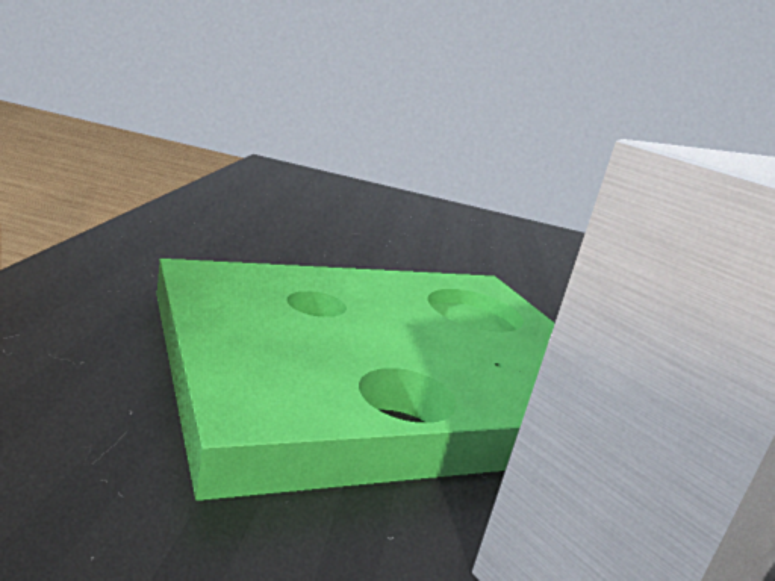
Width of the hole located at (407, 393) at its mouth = 4 cm
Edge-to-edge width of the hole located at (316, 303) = 3 cm
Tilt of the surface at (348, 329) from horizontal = 0°
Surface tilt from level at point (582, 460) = 90°
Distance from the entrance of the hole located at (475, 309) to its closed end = 1 cm
